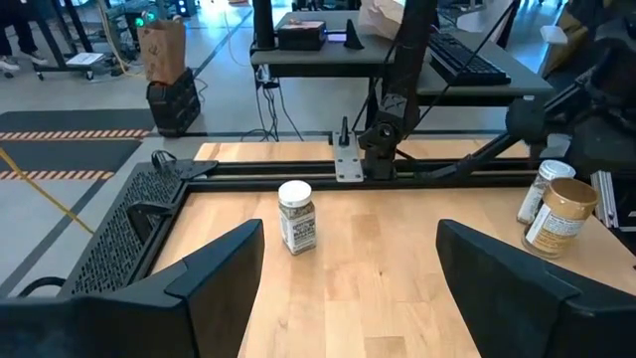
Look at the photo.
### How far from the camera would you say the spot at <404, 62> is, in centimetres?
47.2 centimetres

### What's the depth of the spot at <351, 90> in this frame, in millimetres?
2898 millimetres

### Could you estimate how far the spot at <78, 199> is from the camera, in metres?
1.811 metres

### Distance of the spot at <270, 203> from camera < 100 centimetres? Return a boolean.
True

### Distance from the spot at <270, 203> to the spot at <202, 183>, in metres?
0.141 metres

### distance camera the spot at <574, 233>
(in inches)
17.4 inches

